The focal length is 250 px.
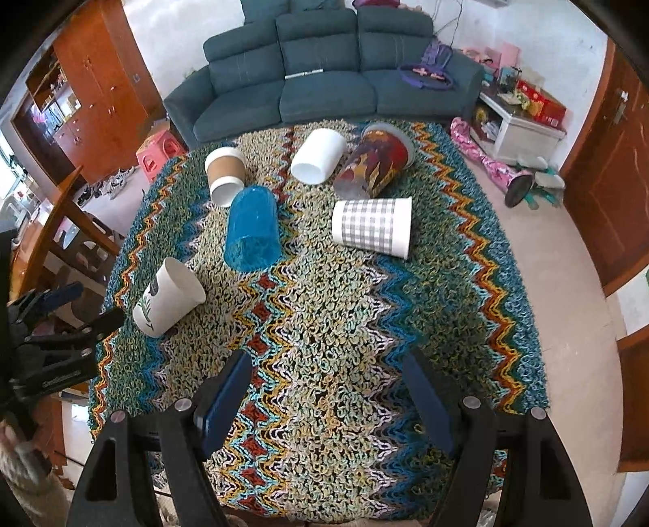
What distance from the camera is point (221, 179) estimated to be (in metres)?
0.304

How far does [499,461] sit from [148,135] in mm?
2453

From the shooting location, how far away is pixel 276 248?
0.879ft

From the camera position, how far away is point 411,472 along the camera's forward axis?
0.183 metres

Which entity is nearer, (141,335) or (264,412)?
(264,412)

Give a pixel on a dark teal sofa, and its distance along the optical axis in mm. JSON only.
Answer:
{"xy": [325, 77], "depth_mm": 1235}

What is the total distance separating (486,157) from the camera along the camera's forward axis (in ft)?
3.536

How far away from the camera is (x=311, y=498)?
0.582 ft

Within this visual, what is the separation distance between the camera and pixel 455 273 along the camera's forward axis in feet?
0.876

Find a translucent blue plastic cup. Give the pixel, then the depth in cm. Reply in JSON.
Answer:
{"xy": [252, 229], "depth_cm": 24.8}

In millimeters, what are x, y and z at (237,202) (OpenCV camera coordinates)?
(-111, -103, 280)

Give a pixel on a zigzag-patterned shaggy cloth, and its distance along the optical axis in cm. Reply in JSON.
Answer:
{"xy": [345, 324], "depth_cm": 25.5}

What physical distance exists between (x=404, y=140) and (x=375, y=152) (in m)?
0.051

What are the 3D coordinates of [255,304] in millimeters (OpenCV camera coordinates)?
(-83, 21, 276)

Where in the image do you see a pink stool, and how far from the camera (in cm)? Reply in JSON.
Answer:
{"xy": [156, 156], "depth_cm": 131.0}

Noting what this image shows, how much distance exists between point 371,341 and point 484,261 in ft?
0.589

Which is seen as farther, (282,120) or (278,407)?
(282,120)

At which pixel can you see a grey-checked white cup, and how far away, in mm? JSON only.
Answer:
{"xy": [373, 227], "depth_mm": 243}

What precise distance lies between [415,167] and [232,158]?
28.6cm

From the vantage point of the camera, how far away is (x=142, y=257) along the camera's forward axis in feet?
1.080

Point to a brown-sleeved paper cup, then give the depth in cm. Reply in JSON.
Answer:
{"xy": [225, 172], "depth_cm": 31.2}

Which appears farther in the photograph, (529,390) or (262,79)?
(262,79)

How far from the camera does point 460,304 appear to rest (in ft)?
0.826
